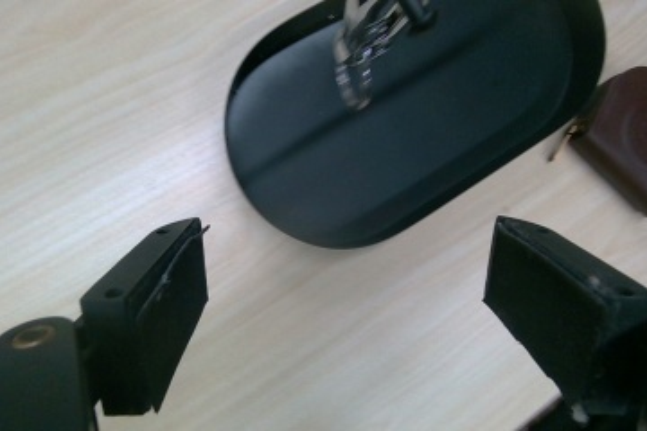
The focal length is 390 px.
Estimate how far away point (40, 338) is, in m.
0.061
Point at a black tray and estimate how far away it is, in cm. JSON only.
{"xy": [347, 173], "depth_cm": 27.5}
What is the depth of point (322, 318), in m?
0.272
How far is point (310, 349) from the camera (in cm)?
27.0
